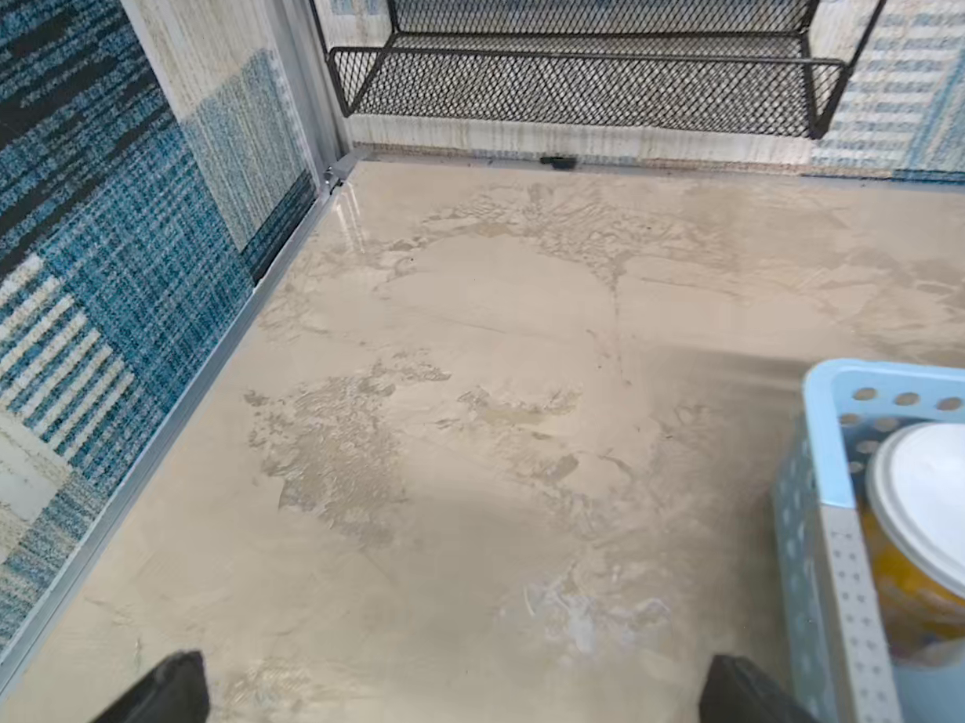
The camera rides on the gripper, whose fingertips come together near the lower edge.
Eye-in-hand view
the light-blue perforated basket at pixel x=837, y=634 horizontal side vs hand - Right.
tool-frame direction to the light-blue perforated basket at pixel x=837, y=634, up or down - Down.
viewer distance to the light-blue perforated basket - 0.158 meters.
